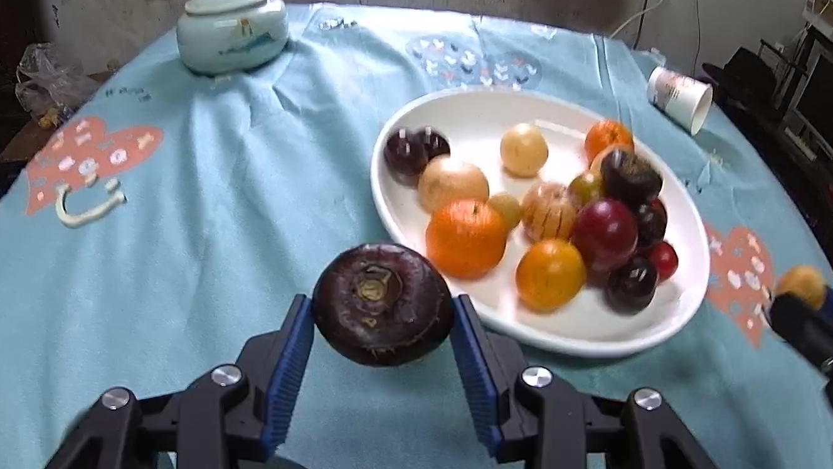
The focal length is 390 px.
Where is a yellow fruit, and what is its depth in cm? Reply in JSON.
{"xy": [521, 147], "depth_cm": 26.9}
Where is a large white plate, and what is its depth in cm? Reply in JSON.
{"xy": [472, 118], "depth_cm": 31.9}
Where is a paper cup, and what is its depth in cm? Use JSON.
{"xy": [685, 99], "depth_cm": 35.9}
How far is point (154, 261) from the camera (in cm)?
21.3
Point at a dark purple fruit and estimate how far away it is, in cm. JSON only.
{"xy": [381, 303], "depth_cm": 11.0}
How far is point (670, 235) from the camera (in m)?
0.24
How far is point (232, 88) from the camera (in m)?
0.36
